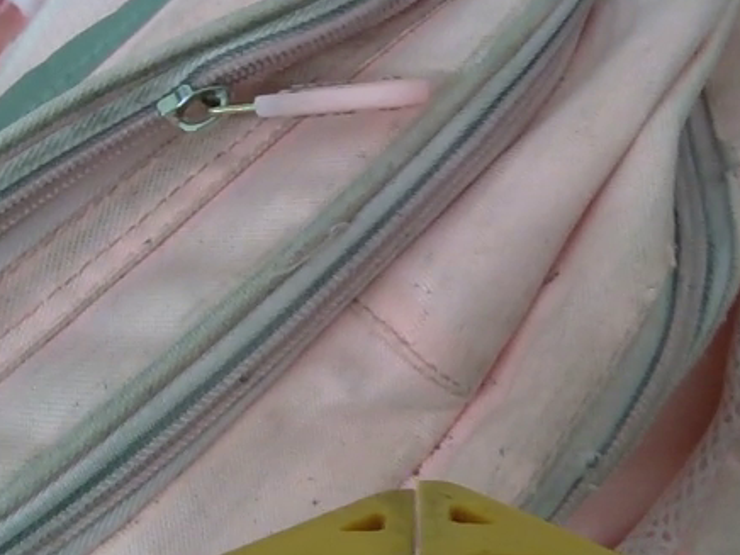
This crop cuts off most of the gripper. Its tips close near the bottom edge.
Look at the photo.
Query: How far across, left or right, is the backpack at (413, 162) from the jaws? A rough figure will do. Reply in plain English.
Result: Lining my fingers up with the backpack at (413, 162) takes a sideways move of 3 mm left.
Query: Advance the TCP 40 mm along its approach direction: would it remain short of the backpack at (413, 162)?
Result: yes
